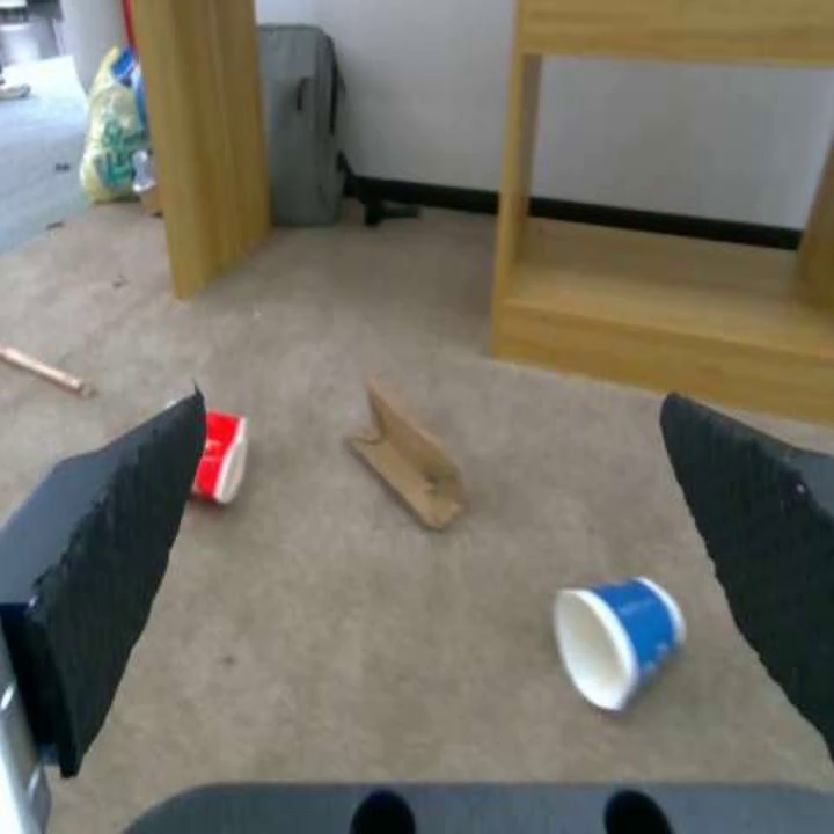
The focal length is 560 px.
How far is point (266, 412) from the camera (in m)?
0.90
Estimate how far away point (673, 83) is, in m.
1.30
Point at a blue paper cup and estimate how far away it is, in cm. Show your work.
Location: (619, 629)
Edges: (561, 654), (684, 635)
Apparent size = √((684 − 561)² + (654 − 635)²) = 124 px
Real size ≈ 12.7 cm
Distance = focal length × real size / apparent size = 560 × 12.7 / 124 = 57.4 cm
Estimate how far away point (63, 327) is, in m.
1.10
